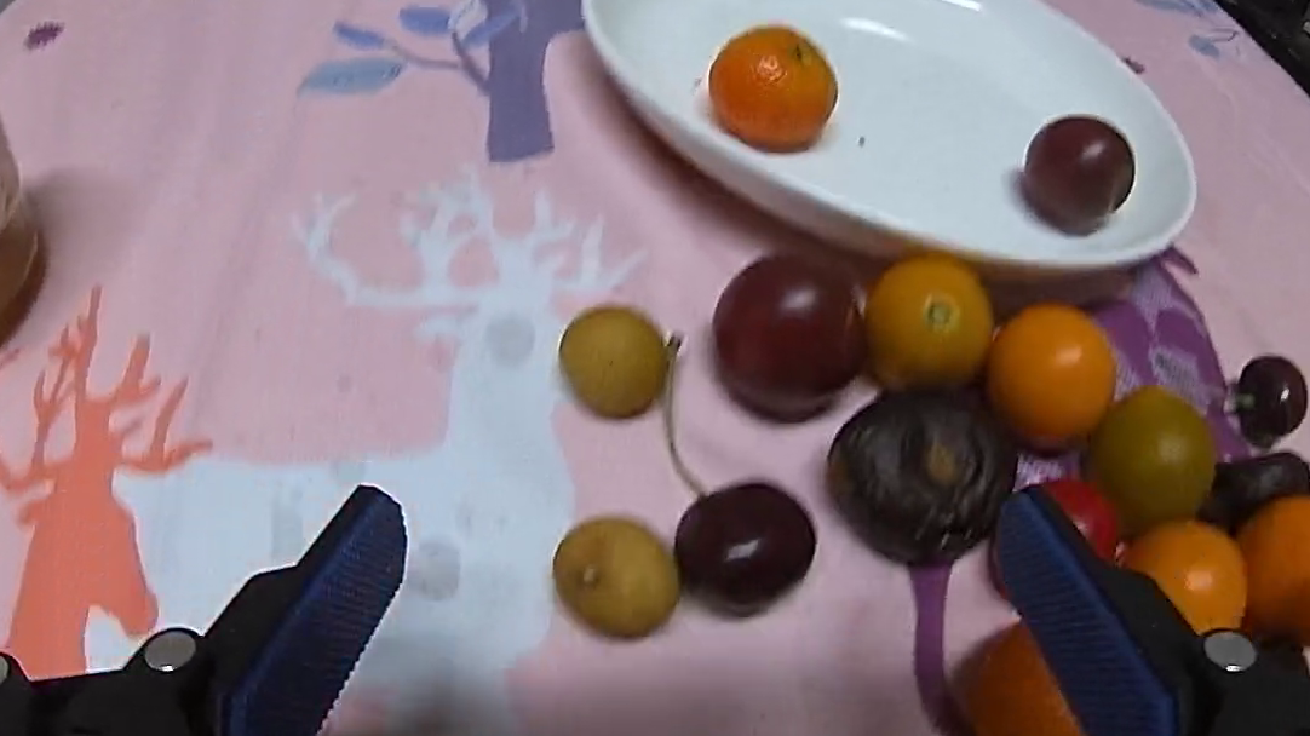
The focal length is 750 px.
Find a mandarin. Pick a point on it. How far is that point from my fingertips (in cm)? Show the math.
Where the fingertips would meet: pixel (698, 485), depth ≈ 13.1 cm
Mandarin: pixel (771, 88), depth ≈ 23.5 cm
Forward = object depth - fingertip depth = 23.5 - 13.1 = 10.4 cm
Right of the fingertips ≈ 2.4 cm
Down from the fingertips ≈ -10.0 cm
Distance = √(forward² + right² + down²) = √(10.4² + 2.4² + (-10.0)²) = 14.6 cm
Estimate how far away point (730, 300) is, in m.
0.18
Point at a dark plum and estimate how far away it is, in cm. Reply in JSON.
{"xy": [1076, 171], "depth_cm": 22.9}
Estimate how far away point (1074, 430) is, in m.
0.17
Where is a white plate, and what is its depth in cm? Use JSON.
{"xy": [952, 13], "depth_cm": 35.1}
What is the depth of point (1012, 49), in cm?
33.9
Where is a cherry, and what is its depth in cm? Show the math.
Location: (745, 545)
Edges: (686, 591), (798, 501)
Apparent size = √((798 - 686)² + (591 - 501)²) = 144 px
True size ≈ 2.9 cm
Distance from the camera = focal length × true size / apparent size = 750 × 2.9 / 144 = 15.1 cm
